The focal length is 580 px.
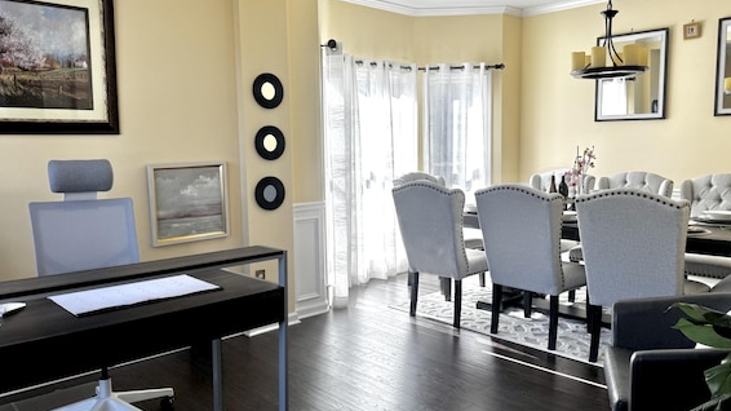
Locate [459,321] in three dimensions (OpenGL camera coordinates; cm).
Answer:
(67, -82, -414)

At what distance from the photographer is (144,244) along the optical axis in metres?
3.55

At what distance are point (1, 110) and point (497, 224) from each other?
2.91 meters

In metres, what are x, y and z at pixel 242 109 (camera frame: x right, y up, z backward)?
(-0.83, 0.65, -3.90)

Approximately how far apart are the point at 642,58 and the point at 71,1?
11.4 ft

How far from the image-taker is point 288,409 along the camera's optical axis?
263 cm

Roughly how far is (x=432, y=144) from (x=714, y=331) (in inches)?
190

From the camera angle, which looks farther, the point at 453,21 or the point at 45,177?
the point at 453,21

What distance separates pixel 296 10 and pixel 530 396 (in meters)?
3.01

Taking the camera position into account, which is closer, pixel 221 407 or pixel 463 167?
pixel 221 407

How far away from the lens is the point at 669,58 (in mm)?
5249

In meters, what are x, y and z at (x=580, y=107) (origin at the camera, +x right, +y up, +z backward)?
(2.20, 1.00, -5.93)

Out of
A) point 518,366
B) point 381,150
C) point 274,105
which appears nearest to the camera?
point 518,366

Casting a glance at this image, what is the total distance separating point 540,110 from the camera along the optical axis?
20.5 ft

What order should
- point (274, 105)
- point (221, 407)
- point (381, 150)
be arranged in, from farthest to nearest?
1. point (381, 150)
2. point (274, 105)
3. point (221, 407)

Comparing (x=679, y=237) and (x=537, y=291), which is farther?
(x=537, y=291)

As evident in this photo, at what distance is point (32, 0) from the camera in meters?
3.07

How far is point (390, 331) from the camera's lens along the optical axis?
13.4 feet

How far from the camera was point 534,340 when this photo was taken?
151 inches

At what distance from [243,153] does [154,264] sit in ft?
6.06

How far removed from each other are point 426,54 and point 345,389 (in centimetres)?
405

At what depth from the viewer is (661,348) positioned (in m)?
2.40

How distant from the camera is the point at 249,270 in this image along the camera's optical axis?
404cm
